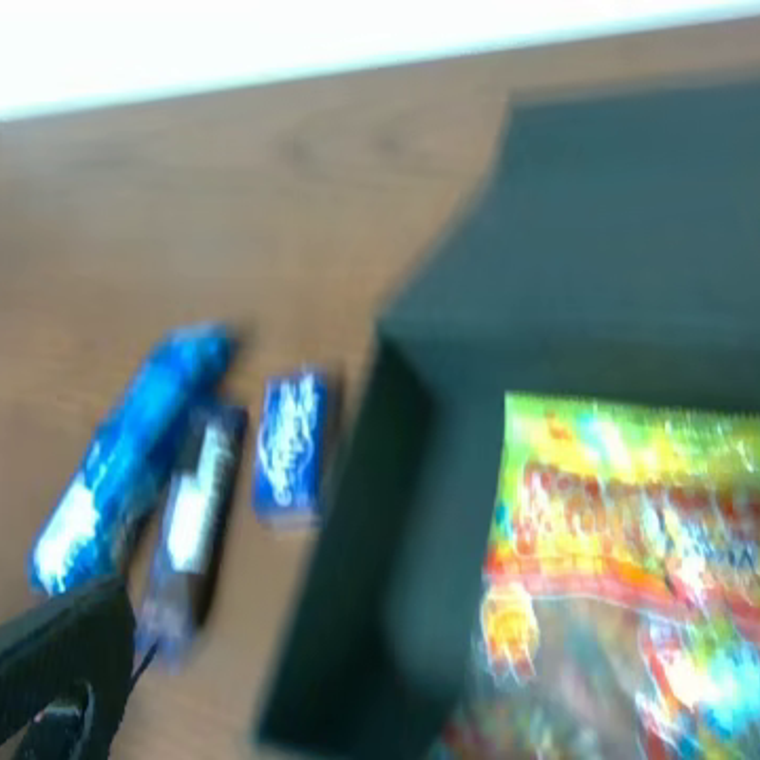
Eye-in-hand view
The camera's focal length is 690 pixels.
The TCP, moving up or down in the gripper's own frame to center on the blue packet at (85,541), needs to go 0.16 metres down.
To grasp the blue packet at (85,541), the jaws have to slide left.
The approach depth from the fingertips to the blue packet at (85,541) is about 0.22 metres.
